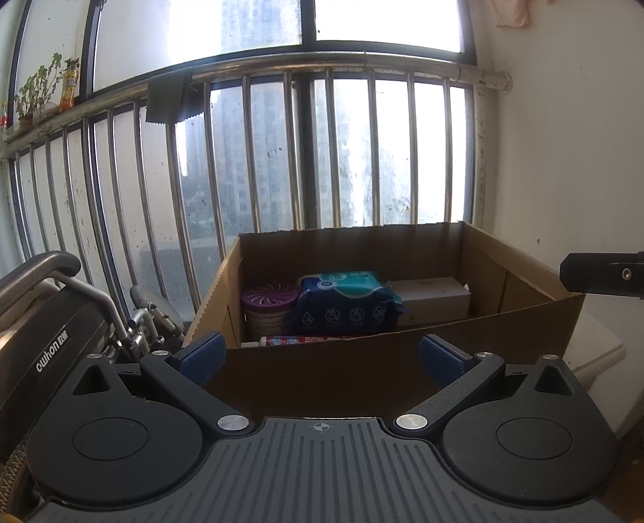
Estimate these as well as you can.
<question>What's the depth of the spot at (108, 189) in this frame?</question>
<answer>32.7 in</answer>
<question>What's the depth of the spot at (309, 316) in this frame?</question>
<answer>13.3 in</answer>
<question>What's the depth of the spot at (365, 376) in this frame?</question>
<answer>6.9 in</answer>
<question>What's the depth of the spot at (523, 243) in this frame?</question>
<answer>34.2 in</answer>
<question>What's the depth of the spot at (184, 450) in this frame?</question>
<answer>1.9 in</answer>
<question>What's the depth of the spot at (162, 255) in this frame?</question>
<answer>37.0 in</answer>
